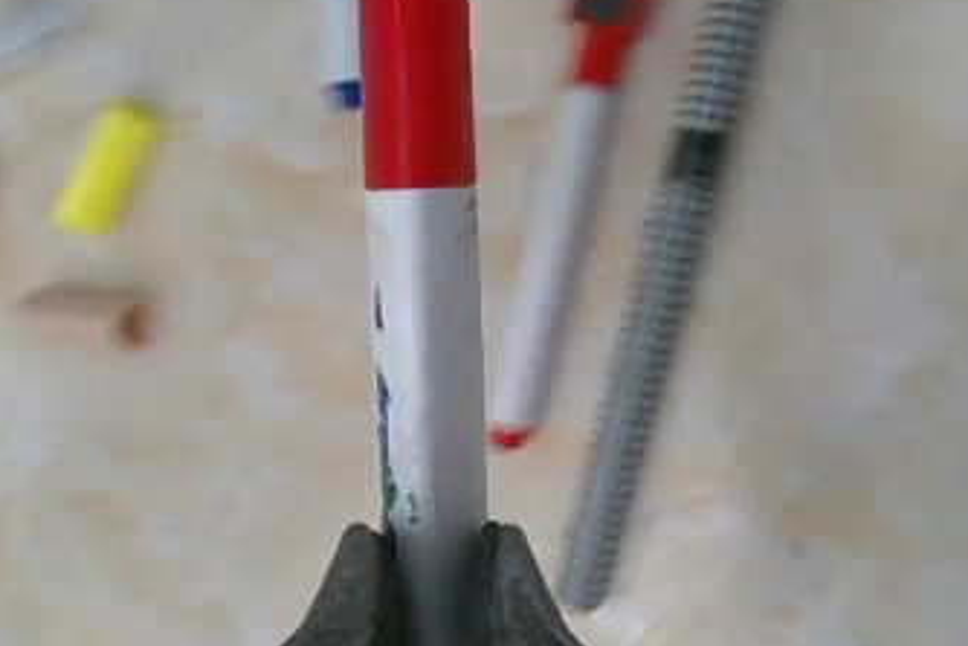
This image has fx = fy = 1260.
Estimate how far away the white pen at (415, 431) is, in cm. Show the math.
Real span ~ 1.2 cm
Edge pixels: (376, 433), (481, 429)
Span in the image = sqrt((481 - 376)**2 + (433 - 429)**2) = 105 px
Depth = focal length * real span / span in the image = 1260 * 1.2 / 105 = 14.4 cm
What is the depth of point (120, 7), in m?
0.29
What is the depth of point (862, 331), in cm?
22.8
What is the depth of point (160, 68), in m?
0.28
